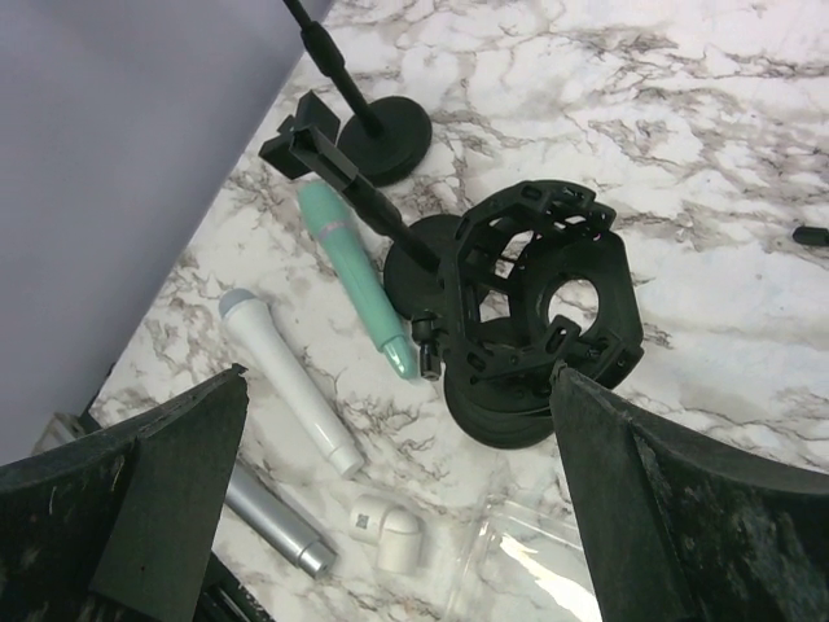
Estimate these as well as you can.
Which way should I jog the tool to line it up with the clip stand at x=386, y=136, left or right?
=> left
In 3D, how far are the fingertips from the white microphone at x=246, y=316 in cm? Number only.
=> 40.1
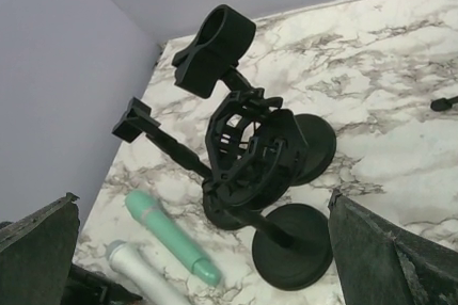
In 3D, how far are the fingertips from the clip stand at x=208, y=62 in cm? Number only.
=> 30.9
